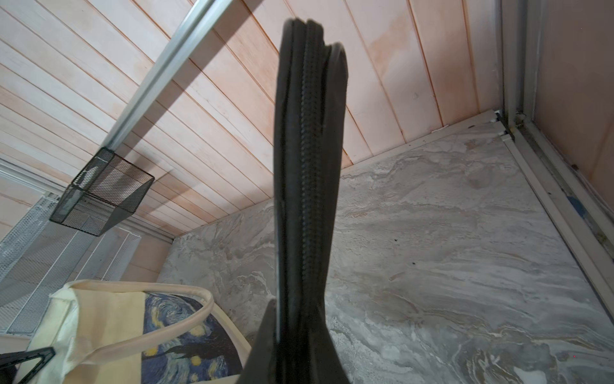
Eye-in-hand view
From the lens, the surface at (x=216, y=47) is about 36.5 centimeters away.
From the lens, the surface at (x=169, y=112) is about 48.9 centimeters away.
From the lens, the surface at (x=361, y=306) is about 33.8 centimeters away.
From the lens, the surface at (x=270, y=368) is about 6.3 centimeters away.
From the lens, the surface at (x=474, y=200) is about 31.1 centimeters away.
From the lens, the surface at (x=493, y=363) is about 22.7 centimeters away.
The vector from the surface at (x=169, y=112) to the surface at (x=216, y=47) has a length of 20.6 centimeters.
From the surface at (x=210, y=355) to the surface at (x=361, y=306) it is 24.8 centimeters.
